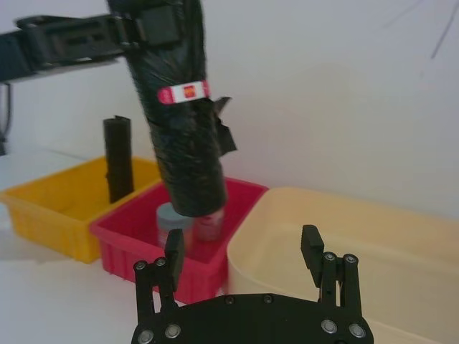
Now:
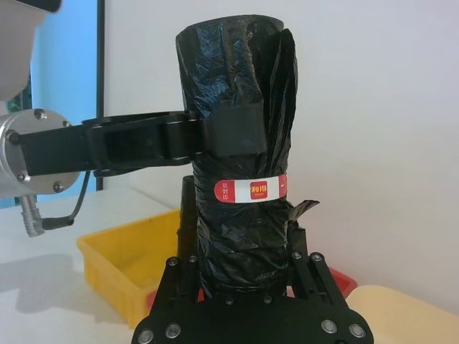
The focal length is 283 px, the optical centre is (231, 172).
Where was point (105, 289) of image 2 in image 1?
[42, 233]
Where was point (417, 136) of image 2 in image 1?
[304, 62]
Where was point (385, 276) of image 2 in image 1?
[290, 181]
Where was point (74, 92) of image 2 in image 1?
out of view
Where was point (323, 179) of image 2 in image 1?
[234, 109]
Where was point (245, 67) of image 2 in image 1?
out of view
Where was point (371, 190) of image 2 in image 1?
[273, 112]
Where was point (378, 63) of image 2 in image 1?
out of view
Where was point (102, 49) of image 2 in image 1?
out of view
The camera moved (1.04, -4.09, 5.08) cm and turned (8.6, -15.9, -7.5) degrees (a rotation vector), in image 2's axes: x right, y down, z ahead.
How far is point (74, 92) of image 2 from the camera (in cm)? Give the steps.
Same point in image 1: out of view, so can't triangulate
Depth by eye ≈ 106.3 cm
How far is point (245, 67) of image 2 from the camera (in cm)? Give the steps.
Same point in image 1: out of view, so can't triangulate
Depth by eye ≈ 11.2 cm
